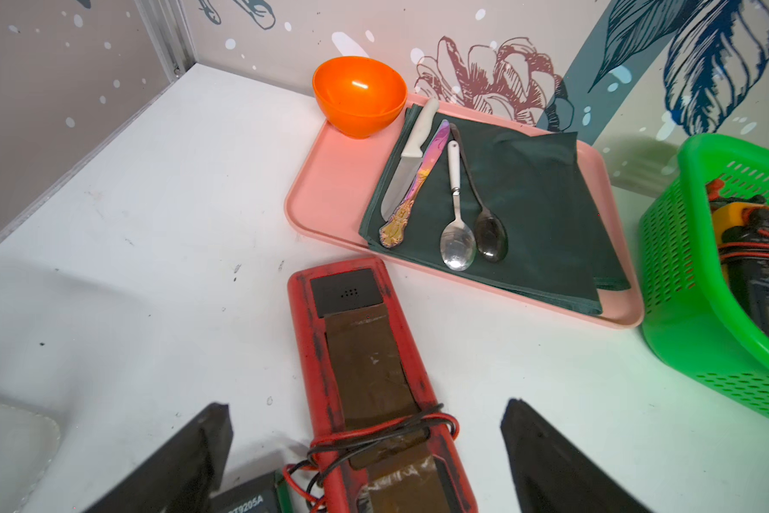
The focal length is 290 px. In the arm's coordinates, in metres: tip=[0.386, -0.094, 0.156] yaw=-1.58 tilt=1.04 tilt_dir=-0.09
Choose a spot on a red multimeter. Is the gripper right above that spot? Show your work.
Red multimeter: at (362, 355)
Where the gripper would land: (344, 428)
Error right in the image ≈ 0.011 m
Error up in the image ≈ 0.043 m
Image right, in the arm's axes = (cos(yaw), sin(yaw)) = (cos(-1.58), sin(-1.58)) = (-0.009, -1.000)
Image up, in the arm's axes = (-sin(yaw), cos(yaw)) = (1.000, -0.009)
Move = error right · image right + error up · image up = 0.011 · (-0.009, -1.000) + 0.043 · (1.000, -0.009) = (0.043, -0.011) m
Target = tip + move = (0.386, -0.094) + (0.043, -0.011) = (0.429, -0.105) m
Distance to move = √(0.043² + (-0.011)²) = 0.044 m
Lined up (within 0.02 m)? 0.044 ≥ 0.02, so no
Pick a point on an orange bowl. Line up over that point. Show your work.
Orange bowl: at (357, 96)
Where the gripper would land: (344, 428)
Error right in the image ≈ 0.002 m
Error up in the image ≈ 0.350 m
Image right, in the arm's axes = (cos(yaw), sin(yaw)) = (cos(-1.58), sin(-1.58)) = (-0.009, -1.000)
Image up, in the arm's axes = (-sin(yaw), cos(yaw)) = (1.000, -0.009)
Move = error right · image right + error up · image up = 0.002 · (-0.009, -1.000) + 0.350 · (1.000, -0.009) = (0.350, -0.005) m
Target = tip + move = (0.386, -0.094) + (0.350, -0.005) = (0.736, -0.099) m
Distance to move = √(0.350² + (-0.005)²) = 0.350 m
Lined up before the move (within 0.02 m)? 0.350 ≥ 0.02, so no
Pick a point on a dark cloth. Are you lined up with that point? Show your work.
Dark cloth: at (539, 198)
Where the gripper would land: (344, 428)
Error right in the image ≈ 0.227 m
Error up in the image ≈ 0.227 m
Image right, in the arm's axes = (cos(yaw), sin(yaw)) = (cos(-1.58), sin(-1.58)) = (-0.009, -1.000)
Image up, in the arm's axes = (-sin(yaw), cos(yaw)) = (1.000, -0.009)
Move = error right · image right + error up · image up = 0.227 · (-0.009, -1.000) + 0.227 · (1.000, -0.009) = (0.225, -0.229) m
Target = tip + move = (0.386, -0.094) + (0.225, -0.229) = (0.611, -0.323) m
Distance to move = √(0.225² + (-0.229)²) = 0.321 m
Lined up (within 0.02 m)? 0.321 ≥ 0.02, so no
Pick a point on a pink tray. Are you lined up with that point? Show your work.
Pink tray: at (330, 190)
Where the gripper would land: (344, 428)
Error right in the image ≈ -0.023 m
Error up in the image ≈ 0.221 m
Image right, in the arm's axes = (cos(yaw), sin(yaw)) = (cos(-1.58), sin(-1.58)) = (-0.009, -1.000)
Image up, in the arm's axes = (-sin(yaw), cos(yaw)) = (1.000, -0.009)
Move = error right · image right + error up · image up = -0.023 · (-0.009, -1.000) + 0.221 · (1.000, -0.009) = (0.221, 0.021) m
Target = tip + move = (0.386, -0.094) + (0.221, 0.021) = (0.607, -0.073) m
Distance to move = √(0.221² + 0.021²) = 0.222 m
Lined up (within 0.02 m)? 0.222 ≥ 0.02, so no
